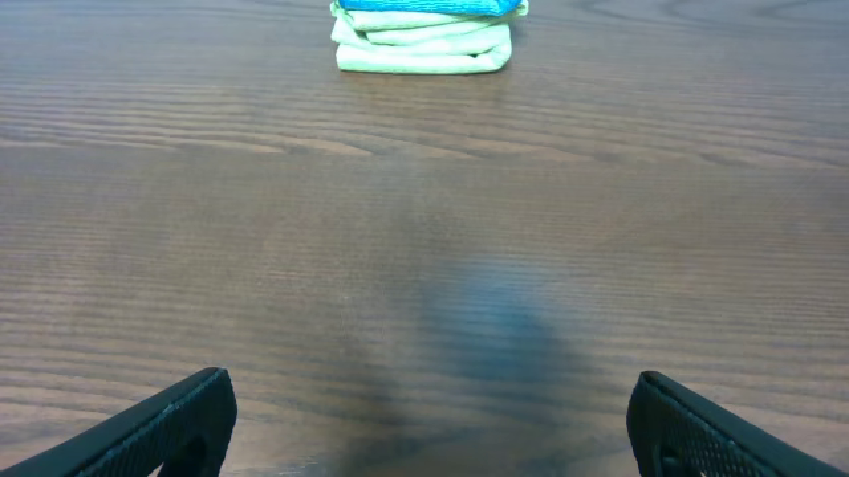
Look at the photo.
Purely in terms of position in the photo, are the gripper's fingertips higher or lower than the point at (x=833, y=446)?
Higher.
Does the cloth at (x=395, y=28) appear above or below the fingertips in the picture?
Above.
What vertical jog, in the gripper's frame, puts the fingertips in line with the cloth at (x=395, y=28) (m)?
0.073 metres up.
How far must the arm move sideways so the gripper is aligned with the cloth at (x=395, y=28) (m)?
0.026 metres left.
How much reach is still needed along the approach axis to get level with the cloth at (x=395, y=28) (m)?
Around 0.319 metres.
